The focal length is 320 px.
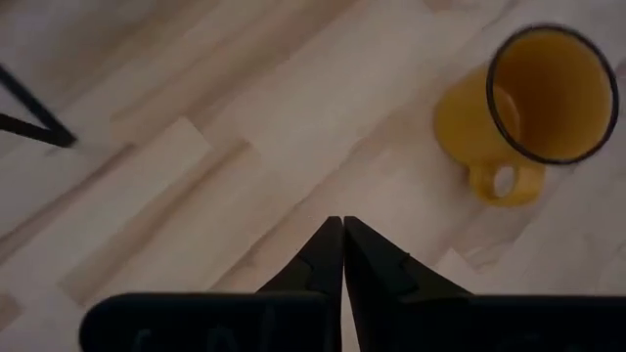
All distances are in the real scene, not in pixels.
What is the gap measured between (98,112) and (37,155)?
6.2cm

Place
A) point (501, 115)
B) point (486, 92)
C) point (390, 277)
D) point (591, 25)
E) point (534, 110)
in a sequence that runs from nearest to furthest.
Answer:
1. point (390, 277)
2. point (486, 92)
3. point (534, 110)
4. point (501, 115)
5. point (591, 25)

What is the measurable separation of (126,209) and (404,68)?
0.996 feet

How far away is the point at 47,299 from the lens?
0.875 ft

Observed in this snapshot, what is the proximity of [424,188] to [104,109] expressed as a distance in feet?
1.036

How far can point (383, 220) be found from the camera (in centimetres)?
31.5

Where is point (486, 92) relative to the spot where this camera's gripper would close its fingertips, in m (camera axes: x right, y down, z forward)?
(0.120, -0.085, 0.130)

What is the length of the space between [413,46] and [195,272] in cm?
31.5

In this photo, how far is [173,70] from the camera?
0.298 m

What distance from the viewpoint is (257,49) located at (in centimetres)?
31.2

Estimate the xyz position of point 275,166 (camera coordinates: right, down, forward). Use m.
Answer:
(-0.038, -0.012, 0.304)

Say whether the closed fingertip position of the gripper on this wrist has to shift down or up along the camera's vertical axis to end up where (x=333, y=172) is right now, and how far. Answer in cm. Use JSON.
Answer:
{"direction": "up", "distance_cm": 2.6}

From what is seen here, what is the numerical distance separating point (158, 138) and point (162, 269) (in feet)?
0.391

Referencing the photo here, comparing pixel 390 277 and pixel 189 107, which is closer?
pixel 390 277

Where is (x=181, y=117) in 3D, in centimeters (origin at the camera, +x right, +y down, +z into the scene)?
(-12.5, -5.8, 29.5)

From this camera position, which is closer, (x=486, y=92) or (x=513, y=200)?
(x=486, y=92)

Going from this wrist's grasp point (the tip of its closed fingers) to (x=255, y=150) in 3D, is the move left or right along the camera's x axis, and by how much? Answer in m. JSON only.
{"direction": "left", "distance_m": 0.067}

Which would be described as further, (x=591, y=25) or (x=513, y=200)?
(x=591, y=25)

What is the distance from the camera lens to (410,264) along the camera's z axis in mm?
70

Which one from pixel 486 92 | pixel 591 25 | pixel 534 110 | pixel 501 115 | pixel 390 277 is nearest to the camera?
pixel 390 277

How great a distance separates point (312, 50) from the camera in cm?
32.0

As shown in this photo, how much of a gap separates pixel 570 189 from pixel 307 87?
1.020 feet

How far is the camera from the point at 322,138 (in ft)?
1.028

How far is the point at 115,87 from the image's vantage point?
28.9cm

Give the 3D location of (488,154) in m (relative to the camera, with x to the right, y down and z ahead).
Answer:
(0.150, -0.021, 0.272)

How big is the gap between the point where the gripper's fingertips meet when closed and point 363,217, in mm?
207

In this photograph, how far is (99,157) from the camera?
0.282 meters
